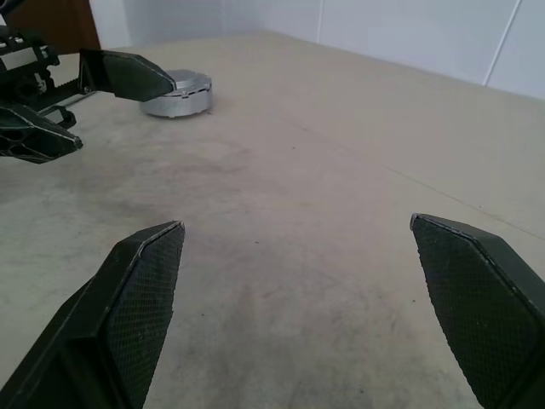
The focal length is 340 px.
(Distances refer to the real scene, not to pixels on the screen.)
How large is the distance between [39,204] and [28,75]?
98 millimetres

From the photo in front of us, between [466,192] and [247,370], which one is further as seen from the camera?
[466,192]

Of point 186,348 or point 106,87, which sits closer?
point 186,348

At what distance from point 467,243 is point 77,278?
7.67 inches

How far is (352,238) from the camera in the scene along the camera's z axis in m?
0.229

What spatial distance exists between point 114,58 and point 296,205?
0.520 feet

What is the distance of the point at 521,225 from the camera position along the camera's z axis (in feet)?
0.802

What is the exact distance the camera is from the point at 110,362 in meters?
0.060

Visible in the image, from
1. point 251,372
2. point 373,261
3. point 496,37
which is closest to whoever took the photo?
point 251,372

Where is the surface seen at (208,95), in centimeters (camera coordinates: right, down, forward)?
(-7.0, -12.3, 38.7)

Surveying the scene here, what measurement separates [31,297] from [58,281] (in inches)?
0.56

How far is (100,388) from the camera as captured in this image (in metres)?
0.061

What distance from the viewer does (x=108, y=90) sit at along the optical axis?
0.231 m

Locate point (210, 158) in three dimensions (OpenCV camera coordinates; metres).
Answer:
(-0.054, -0.041, 0.309)

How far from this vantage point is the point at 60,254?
0.206 metres

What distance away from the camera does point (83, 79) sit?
0.224 meters

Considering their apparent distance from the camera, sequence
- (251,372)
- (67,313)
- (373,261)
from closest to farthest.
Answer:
(67,313) → (251,372) → (373,261)

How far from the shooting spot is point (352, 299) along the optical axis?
187 mm

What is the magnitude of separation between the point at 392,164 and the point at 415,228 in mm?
224

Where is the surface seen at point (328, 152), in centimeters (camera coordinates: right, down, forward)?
(5.7, -4.8, 32.5)

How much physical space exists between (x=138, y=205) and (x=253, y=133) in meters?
0.154

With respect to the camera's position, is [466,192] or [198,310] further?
[466,192]

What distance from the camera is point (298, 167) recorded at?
30.1 cm
